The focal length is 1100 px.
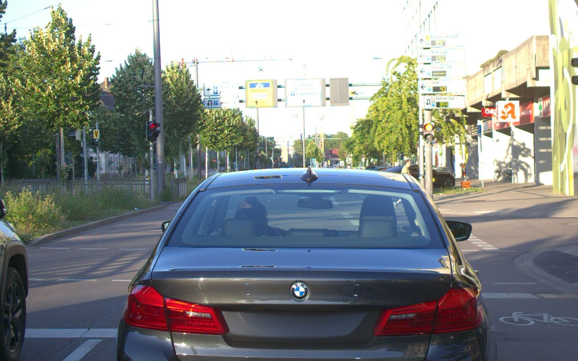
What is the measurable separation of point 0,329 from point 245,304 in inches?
140

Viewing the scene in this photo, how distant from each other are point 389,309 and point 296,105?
231 ft

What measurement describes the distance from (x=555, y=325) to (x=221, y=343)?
648 cm

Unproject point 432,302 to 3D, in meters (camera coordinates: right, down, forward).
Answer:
(0.60, 0.51, 4.60)

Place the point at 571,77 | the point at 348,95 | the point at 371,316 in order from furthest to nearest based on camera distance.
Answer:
the point at 348,95
the point at 571,77
the point at 371,316

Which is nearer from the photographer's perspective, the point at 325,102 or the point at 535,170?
the point at 535,170

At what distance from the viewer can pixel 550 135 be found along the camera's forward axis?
55090 millimetres

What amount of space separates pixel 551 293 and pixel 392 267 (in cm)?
858

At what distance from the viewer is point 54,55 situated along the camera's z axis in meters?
34.5

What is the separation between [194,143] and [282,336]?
68.0 metres

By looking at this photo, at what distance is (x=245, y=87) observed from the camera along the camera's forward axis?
75198 millimetres

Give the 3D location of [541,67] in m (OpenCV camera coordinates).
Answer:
(10.94, -4.86, 47.61)

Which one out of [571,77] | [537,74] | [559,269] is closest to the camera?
[559,269]

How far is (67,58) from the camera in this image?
34290 millimetres

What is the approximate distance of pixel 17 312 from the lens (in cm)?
802

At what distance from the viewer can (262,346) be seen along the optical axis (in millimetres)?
4619

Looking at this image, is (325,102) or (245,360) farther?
(325,102)

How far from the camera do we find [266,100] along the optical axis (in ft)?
247

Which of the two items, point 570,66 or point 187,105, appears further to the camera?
point 187,105

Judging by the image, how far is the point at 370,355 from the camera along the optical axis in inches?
178

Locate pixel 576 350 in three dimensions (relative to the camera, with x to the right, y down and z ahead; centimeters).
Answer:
(239, 140, 916)

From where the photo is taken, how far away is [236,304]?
4618mm

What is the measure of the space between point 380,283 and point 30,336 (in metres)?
4.64
